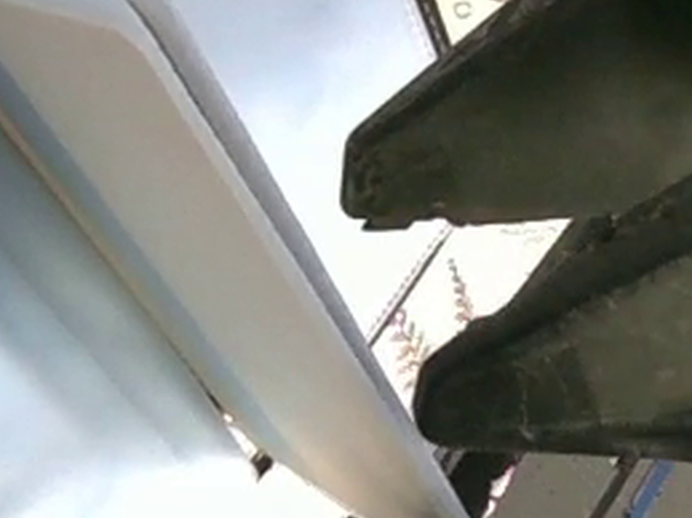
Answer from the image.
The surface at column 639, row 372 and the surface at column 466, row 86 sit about 4 centimeters from each other.
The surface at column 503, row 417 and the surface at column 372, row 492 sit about 5 centimeters from each other.
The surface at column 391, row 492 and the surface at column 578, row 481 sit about 15 centimeters from each other.
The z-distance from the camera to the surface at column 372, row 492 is 16 centimeters.
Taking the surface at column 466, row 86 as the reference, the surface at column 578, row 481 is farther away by 15 centimeters.
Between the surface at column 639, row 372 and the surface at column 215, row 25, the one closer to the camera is the surface at column 639, row 372.
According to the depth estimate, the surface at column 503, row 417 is 12 centimeters from the camera.
